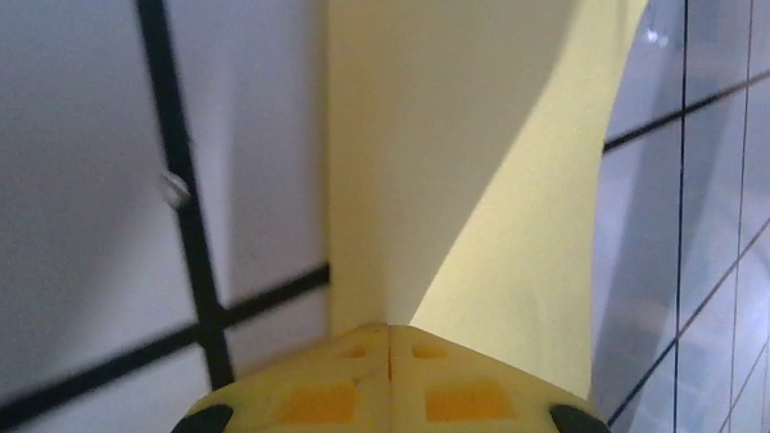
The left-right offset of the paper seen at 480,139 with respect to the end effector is 21 mm to the right.
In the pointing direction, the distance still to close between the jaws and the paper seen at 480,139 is 32 mm.
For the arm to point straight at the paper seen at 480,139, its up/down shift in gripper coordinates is 29 mm up.
